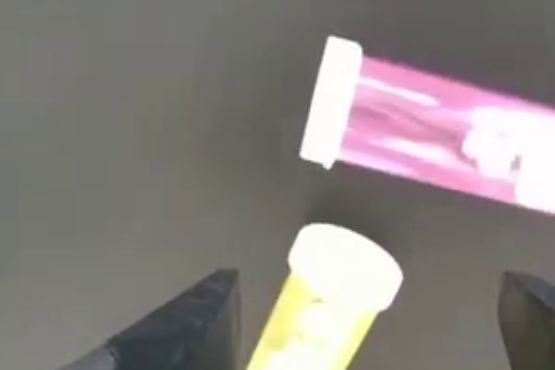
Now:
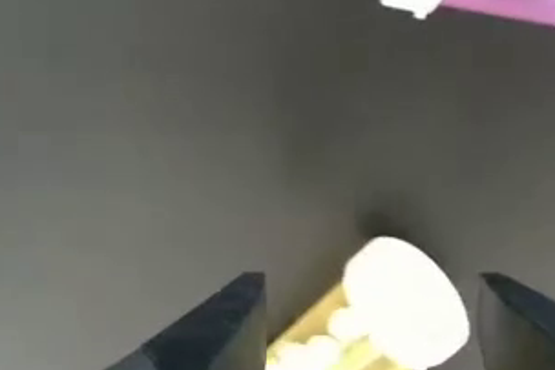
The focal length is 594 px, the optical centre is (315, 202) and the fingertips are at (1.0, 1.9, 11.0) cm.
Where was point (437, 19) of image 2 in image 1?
[337, 169]
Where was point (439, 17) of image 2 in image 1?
[338, 168]
